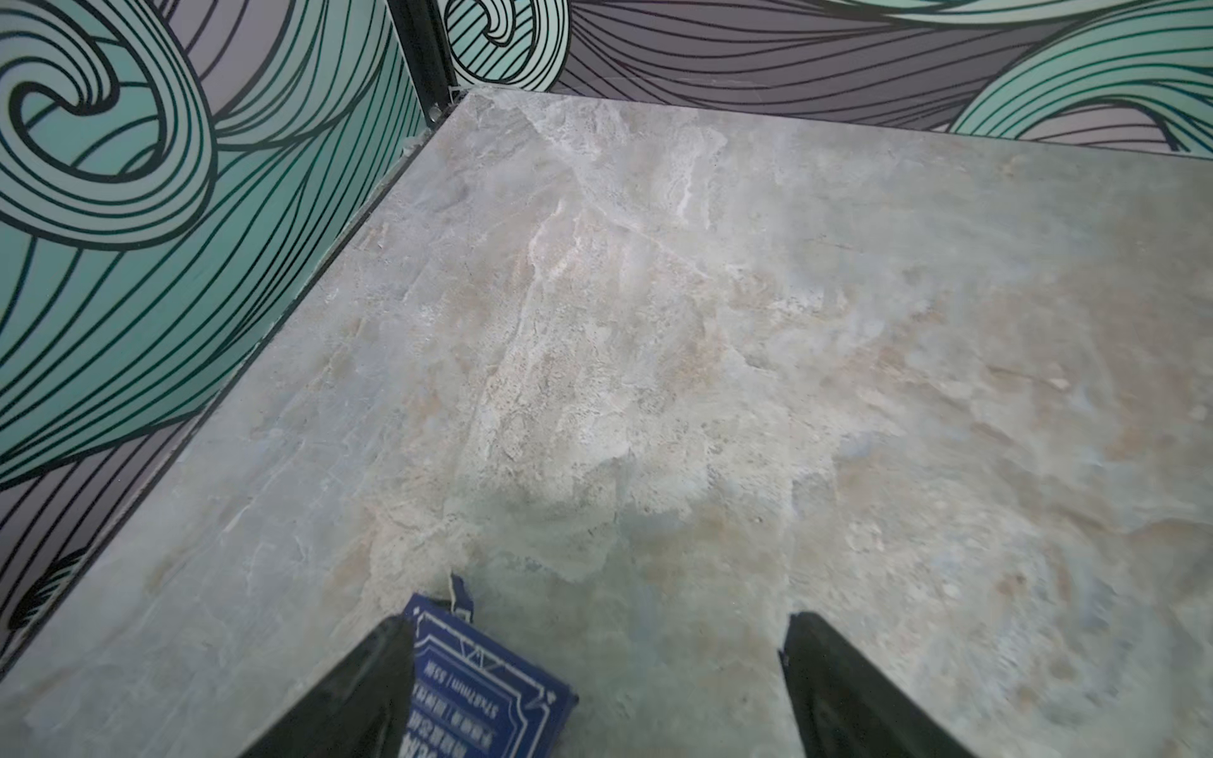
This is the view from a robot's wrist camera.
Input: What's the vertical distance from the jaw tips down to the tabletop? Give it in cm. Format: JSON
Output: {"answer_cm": 6.3}
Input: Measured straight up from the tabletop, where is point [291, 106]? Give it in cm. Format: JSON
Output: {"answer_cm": 3.7}
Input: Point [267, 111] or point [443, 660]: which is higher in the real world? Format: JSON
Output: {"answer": "point [267, 111]"}
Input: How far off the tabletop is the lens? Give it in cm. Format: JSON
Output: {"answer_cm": 17.0}
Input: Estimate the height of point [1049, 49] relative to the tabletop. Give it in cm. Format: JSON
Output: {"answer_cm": 4.3}
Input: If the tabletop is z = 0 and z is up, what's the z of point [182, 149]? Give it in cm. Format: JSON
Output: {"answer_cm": 5.1}
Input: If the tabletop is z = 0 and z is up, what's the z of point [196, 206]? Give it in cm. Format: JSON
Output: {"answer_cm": 2.9}
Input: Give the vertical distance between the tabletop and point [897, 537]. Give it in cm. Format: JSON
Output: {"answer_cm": 0.0}
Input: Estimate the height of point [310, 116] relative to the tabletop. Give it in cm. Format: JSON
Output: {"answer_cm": 2.7}
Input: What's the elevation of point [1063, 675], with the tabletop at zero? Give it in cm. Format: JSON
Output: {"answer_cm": 0.0}
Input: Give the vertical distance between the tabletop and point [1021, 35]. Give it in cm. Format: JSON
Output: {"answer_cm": 4.9}
